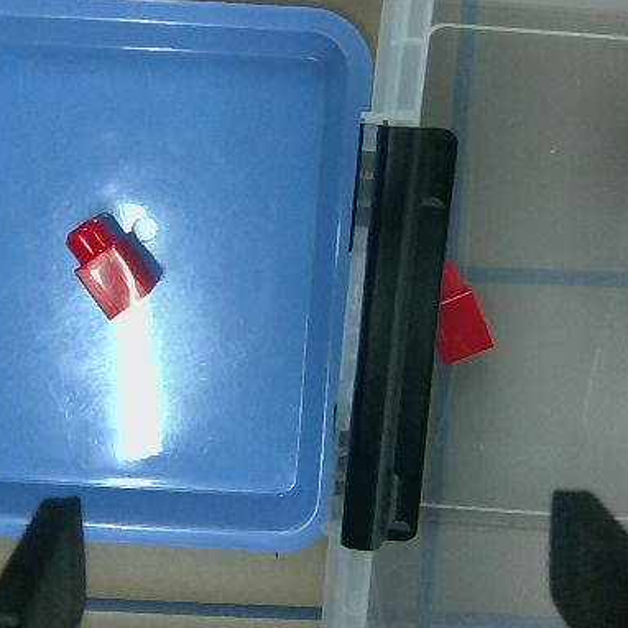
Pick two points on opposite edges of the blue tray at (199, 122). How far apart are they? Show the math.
True size ≈ 32.9 cm
Opposite edges: (116, 539), (147, 1)
Size in the image = √((147 − 116)² + (539 − 1)²) = 539 px
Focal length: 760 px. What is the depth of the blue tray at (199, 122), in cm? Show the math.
Distance = focal length × true size ÷ size in the image = 760 × 32.9 ÷ 539 = 46.4 cm
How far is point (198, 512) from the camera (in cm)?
48.9
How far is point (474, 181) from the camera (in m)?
0.471
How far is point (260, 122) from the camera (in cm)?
46.9
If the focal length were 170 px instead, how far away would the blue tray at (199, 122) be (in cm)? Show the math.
Distance = focal length × true size ÷ size in the image = 170 × 32.9 ÷ 539 = 10.4 cm
